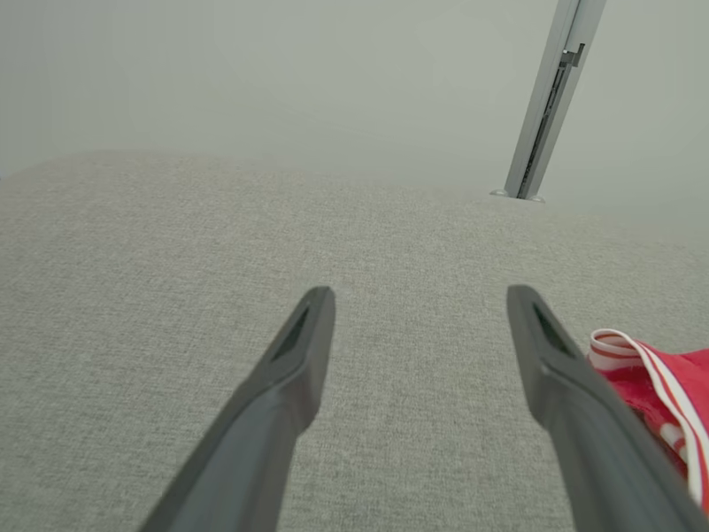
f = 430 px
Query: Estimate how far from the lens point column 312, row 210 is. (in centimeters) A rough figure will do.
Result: 38 centimeters
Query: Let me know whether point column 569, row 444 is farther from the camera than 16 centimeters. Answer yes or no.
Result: no
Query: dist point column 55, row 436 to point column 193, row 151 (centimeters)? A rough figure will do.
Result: 75 centimeters
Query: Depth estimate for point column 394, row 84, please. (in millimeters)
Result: 740 millimeters
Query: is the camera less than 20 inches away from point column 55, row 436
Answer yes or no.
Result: yes
